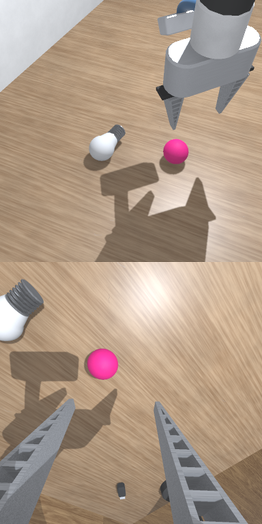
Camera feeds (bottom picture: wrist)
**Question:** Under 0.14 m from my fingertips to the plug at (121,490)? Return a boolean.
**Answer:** False

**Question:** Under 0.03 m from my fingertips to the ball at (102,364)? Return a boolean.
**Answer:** False

